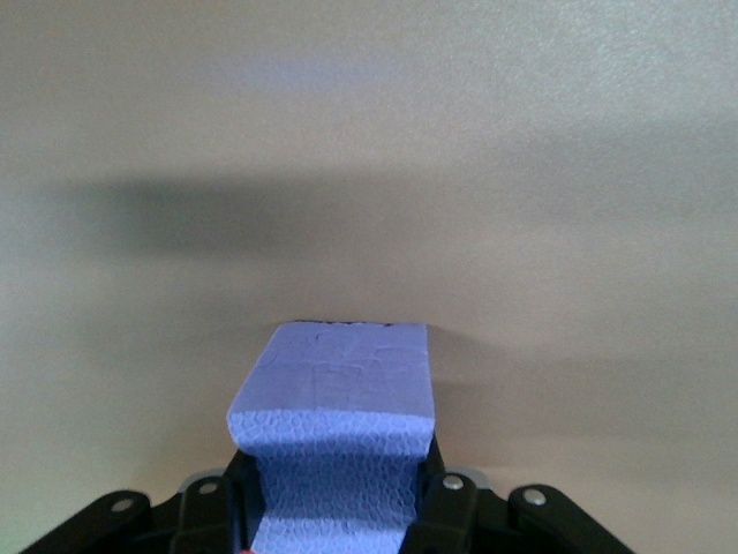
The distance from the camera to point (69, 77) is 6.3 inches.
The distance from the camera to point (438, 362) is 7.1 inches.
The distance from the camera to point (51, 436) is 8.7 inches.
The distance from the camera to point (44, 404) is 8.5 inches.
